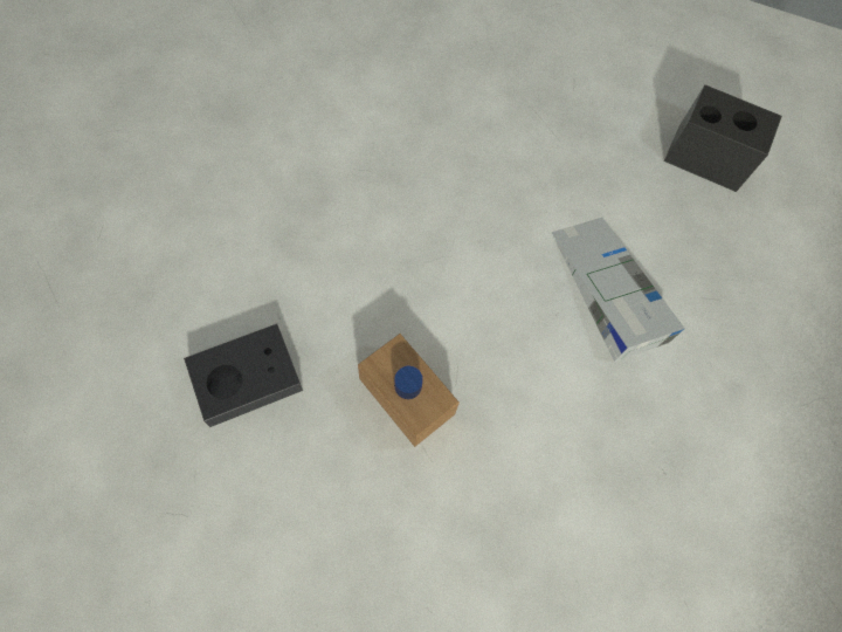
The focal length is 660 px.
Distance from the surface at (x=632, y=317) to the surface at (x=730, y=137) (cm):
18.1
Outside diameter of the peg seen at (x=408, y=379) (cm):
2.0
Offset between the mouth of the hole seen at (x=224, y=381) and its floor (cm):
1.1
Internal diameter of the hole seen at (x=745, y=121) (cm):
2.1
